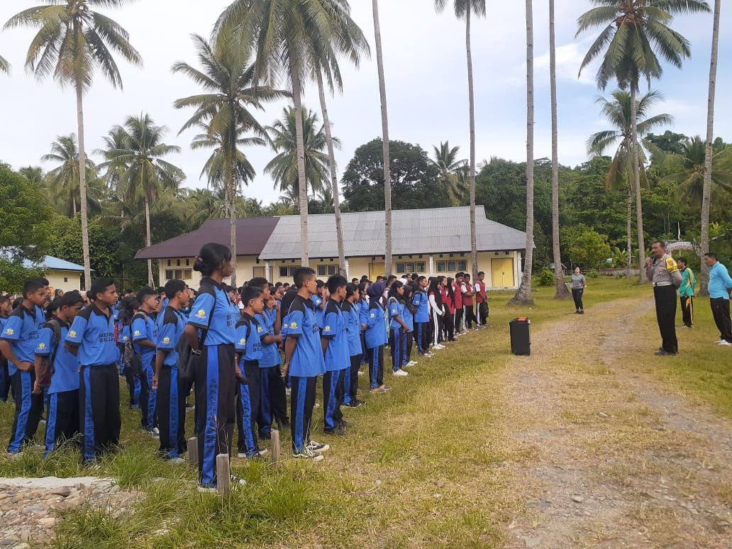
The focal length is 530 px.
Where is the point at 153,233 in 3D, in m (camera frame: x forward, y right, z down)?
(44.09, -17.64, -3.44)

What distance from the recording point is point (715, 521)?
143 inches

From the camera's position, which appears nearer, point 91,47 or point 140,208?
point 91,47

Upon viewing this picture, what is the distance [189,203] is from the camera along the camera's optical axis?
46.4 m

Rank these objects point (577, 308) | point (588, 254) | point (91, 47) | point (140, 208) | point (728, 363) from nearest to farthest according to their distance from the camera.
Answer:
point (728, 363) → point (577, 308) → point (91, 47) → point (588, 254) → point (140, 208)

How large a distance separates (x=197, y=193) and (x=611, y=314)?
4950 centimetres

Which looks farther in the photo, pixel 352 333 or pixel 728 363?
pixel 728 363

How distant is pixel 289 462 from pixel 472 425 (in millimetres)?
2278

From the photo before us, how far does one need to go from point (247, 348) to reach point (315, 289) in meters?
0.99

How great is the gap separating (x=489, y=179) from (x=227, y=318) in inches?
1522

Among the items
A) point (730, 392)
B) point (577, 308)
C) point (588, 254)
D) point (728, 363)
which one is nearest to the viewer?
point (730, 392)

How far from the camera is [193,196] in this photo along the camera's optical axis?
55500 mm

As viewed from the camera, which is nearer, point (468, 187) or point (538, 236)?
point (538, 236)

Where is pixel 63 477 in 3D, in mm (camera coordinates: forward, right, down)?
(4746, -2703, 1816)

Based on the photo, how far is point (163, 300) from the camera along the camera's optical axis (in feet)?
28.1

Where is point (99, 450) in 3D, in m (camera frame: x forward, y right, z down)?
(5.12, -2.57, 1.69)

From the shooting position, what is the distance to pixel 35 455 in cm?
509

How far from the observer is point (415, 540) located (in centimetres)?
346

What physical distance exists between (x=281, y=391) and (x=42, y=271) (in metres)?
16.7

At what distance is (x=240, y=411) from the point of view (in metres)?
5.29

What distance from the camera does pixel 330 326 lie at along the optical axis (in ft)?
19.3

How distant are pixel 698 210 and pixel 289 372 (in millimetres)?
41517

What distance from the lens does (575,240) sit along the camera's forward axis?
3803 cm
